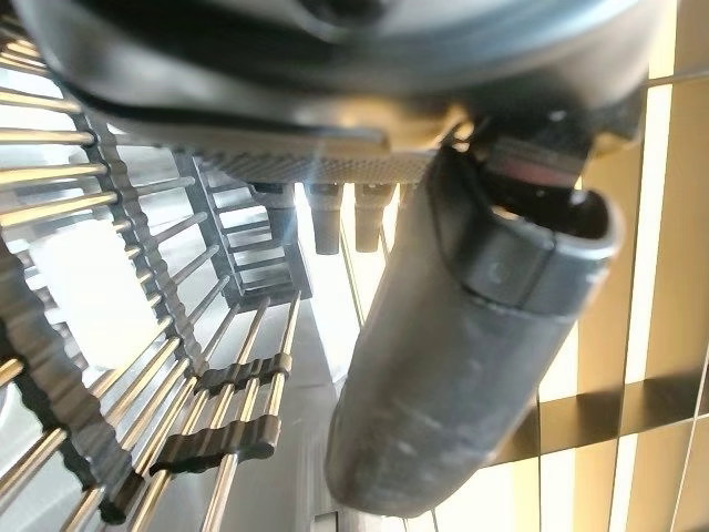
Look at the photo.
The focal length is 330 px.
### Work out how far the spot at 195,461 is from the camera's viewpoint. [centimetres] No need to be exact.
16 cm

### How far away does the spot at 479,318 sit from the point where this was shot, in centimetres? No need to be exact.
5 cm

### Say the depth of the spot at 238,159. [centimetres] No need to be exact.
7 cm

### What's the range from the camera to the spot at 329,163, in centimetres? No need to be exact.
7 cm

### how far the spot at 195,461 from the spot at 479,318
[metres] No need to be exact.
0.16 m

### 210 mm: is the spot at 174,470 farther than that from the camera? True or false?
false

